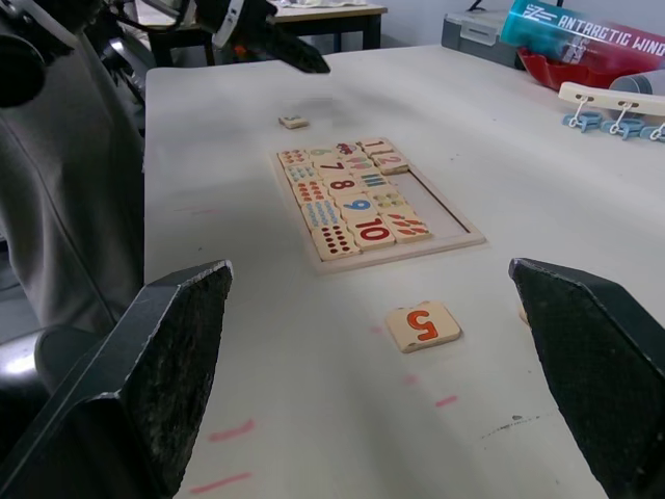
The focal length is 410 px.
Q1. If I'm looking through this camera, how far away is the spot at pixel [483, 453]?
A1. Around 17.3 centimetres.

Q2. Measured from the camera, is the spot at pixel [462, 110] farther than the spot at pixel [539, 248]?
A2. yes

Q3. Find the distance between the spot at pixel [539, 248] and the spot at pixel [195, 160].
A3. Just about 33.4 centimetres.

Q4. is the spot at pixel [207, 342] nearer to camera compared to the spot at pixel [382, 56]
A4. yes

Q5. depth of the spot at pixel [195, 160]
A5. Around 42.2 centimetres.

